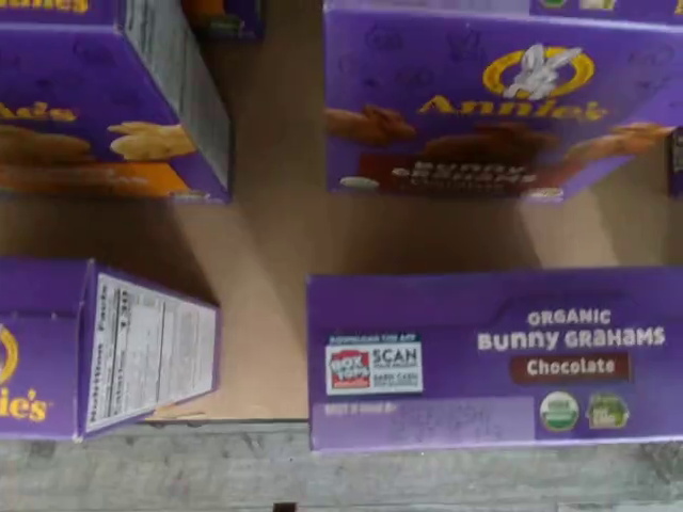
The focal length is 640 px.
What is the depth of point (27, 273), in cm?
16.6
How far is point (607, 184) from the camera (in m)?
0.373
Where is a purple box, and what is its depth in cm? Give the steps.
Position in the image: (102, 347)
Opposite edges: (106, 429), (110, 269)
Size in pixels = √((110 - 106)² + (429 - 269)²) = 160 px
Actual size ≈ 4.5 cm
Depth = focal length · actual size / size in pixels = 640 · 4.5 / 160 = 18.0 cm
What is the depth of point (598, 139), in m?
0.264
